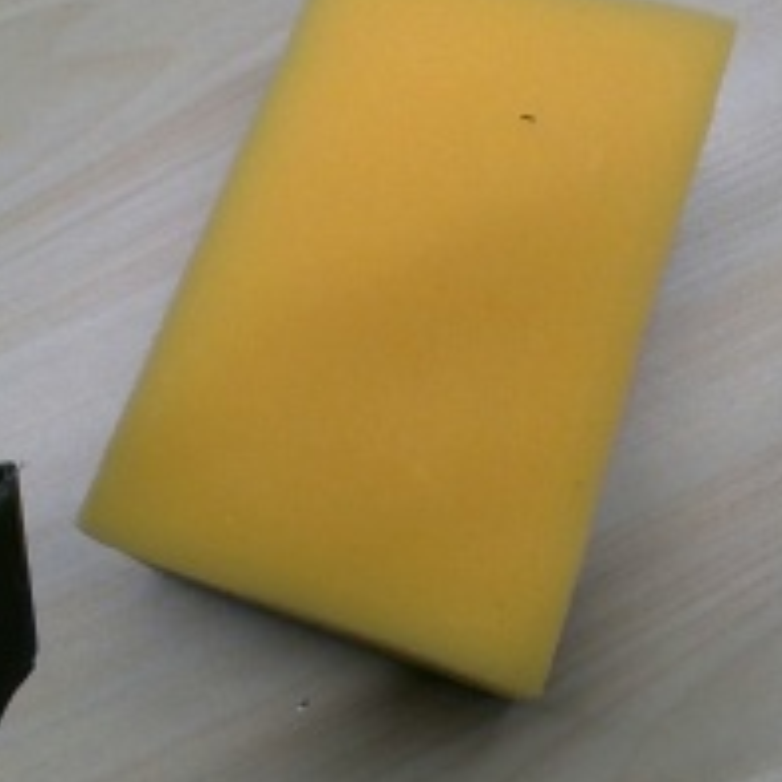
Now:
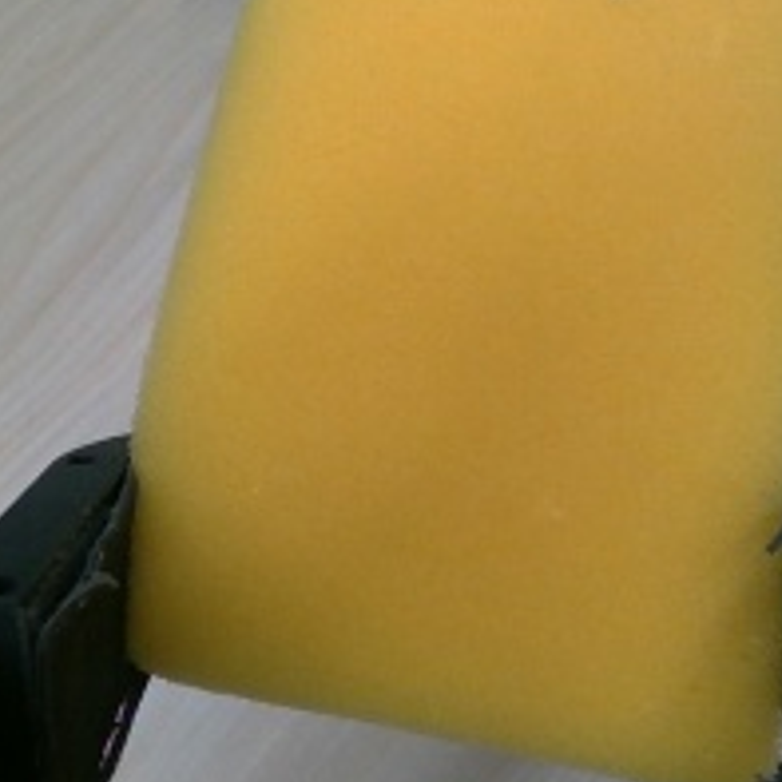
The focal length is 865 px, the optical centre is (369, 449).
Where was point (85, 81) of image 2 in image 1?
out of view
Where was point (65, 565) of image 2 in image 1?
on the gripper
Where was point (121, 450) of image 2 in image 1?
on the gripper
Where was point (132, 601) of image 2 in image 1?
on the gripper
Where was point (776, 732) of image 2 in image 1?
on the gripper
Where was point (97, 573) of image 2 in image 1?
on the gripper
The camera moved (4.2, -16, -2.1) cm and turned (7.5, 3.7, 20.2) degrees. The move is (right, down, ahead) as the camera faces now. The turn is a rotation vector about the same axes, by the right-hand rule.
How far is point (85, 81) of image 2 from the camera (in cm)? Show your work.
Match in image 1: out of view, so can't triangulate
Depth by eye: about 29.4 cm
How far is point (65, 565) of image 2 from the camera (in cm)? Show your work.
Match in image 1: it moves with the camera, so can't triangulate
Depth by eye: about 7.5 cm
